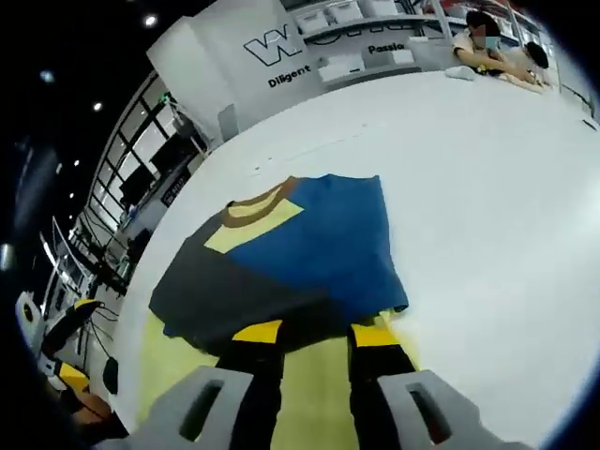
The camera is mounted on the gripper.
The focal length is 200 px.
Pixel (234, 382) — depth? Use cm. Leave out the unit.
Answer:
5.2
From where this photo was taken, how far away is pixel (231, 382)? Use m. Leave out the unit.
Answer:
0.053
